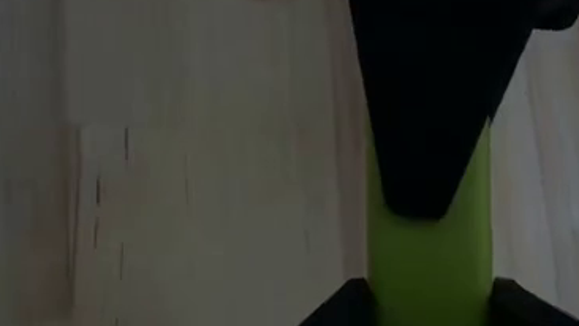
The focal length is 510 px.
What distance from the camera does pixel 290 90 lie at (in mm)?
249

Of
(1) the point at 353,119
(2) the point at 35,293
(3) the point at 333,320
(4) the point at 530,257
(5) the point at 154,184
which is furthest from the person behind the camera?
(4) the point at 530,257

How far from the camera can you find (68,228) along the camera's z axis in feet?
0.666

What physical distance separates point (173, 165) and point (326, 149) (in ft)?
0.232

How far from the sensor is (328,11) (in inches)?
10.55

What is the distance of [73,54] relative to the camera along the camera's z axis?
220 millimetres

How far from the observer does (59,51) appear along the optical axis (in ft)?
0.716

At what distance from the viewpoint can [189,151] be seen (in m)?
0.226

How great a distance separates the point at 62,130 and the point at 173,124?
0.132 ft

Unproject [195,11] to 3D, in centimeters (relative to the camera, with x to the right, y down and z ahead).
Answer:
(-4.0, -6.6, 24.2)

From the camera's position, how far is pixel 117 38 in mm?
227

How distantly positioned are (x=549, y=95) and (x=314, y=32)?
16.7cm

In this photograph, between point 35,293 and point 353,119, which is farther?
point 353,119

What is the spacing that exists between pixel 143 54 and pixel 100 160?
48 mm

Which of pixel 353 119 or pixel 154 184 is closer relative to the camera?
pixel 154 184

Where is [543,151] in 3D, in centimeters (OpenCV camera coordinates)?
(16.0, -0.9, 30.4)

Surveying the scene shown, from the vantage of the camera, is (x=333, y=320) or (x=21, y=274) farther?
(x=21, y=274)

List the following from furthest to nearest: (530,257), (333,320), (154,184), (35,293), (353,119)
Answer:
(530,257)
(353,119)
(154,184)
(35,293)
(333,320)

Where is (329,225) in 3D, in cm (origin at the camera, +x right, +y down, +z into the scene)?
(1.9, 2.9, 24.0)

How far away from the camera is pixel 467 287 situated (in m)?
0.091

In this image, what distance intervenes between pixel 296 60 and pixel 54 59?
0.329 ft

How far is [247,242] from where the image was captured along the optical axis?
0.737 feet
